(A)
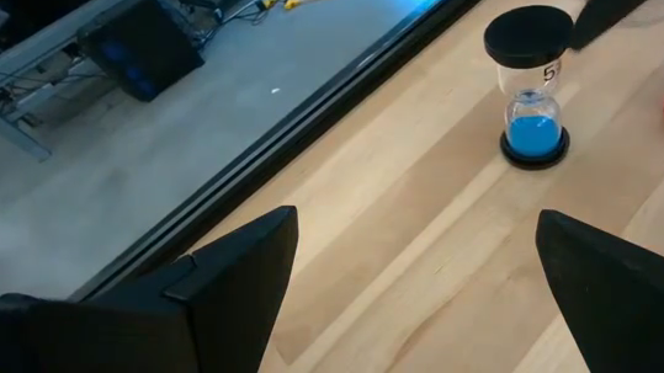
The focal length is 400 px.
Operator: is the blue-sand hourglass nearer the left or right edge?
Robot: right
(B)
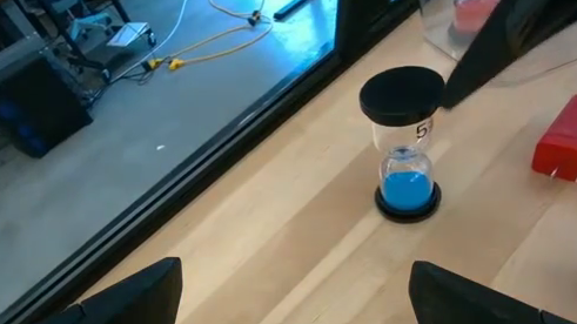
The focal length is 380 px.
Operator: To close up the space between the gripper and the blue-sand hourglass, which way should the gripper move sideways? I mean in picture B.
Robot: right
